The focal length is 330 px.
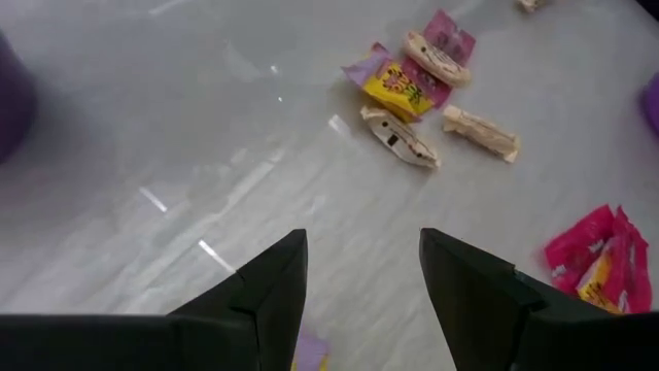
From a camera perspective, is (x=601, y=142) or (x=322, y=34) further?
(x=601, y=142)

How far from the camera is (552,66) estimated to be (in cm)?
38.6

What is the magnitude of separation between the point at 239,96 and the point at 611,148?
1.333 ft

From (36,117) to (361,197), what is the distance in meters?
0.229

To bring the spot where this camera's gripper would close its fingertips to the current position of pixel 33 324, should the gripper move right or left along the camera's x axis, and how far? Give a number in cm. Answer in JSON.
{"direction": "left", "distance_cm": 4.2}

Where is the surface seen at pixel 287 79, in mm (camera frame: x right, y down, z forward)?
(-37, -91, 278)

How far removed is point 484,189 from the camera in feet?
1.004

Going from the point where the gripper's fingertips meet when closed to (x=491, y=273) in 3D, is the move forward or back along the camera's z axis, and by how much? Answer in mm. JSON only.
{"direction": "back", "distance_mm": 38}

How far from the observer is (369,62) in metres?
0.284

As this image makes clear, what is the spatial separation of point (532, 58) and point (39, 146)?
1.535 ft

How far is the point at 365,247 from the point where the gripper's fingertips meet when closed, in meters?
0.150

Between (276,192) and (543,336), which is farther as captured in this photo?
(276,192)

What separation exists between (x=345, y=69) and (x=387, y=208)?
0.118 m

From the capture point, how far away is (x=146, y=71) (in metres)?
0.245

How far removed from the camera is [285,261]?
0.079m

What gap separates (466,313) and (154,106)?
246 millimetres

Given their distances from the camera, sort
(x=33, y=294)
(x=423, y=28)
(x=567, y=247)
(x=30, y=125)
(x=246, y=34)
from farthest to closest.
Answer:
(x=423, y=28)
(x=567, y=247)
(x=246, y=34)
(x=30, y=125)
(x=33, y=294)

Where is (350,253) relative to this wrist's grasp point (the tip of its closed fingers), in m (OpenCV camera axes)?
(0.004, 0.029, 0.143)

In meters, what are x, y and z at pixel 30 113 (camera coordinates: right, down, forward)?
(-0.191, -0.048, 0.209)

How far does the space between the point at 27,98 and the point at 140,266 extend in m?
0.124

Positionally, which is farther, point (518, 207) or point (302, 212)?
point (518, 207)

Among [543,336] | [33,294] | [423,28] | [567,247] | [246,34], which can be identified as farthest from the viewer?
[423,28]

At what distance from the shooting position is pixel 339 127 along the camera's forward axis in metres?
0.280

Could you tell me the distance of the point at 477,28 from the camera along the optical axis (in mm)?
367

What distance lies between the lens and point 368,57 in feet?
0.959

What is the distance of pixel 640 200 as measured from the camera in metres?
0.364

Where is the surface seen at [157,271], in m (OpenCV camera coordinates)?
(-0.112, 0.053, 0.211)
